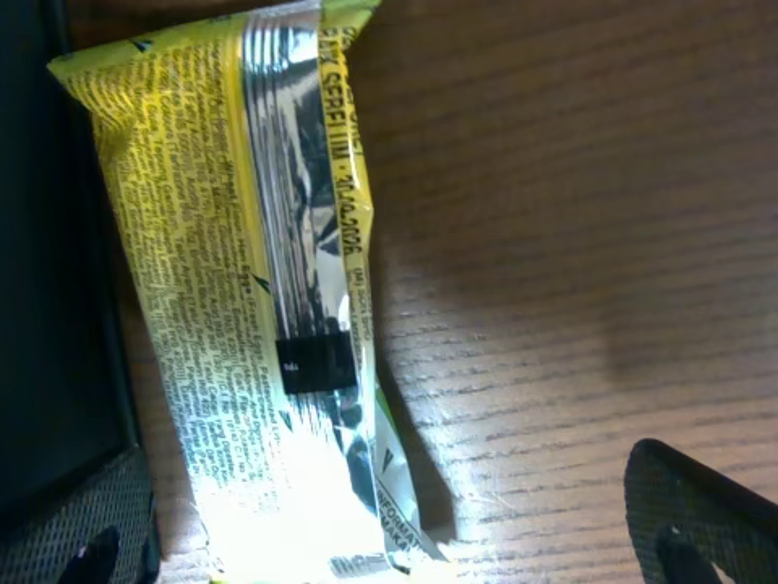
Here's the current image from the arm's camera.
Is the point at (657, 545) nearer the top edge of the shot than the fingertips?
No.
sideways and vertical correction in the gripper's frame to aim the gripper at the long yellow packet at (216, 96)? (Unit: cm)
The alignment correction needed for the long yellow packet at (216, 96) in the end effector's frame is 2.6 centimetres left and 6.4 centimetres up.
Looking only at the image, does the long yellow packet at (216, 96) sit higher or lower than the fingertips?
In the image, the long yellow packet at (216, 96) appears higher than the fingertips.
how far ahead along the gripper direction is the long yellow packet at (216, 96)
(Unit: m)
It's 0.018 metres.
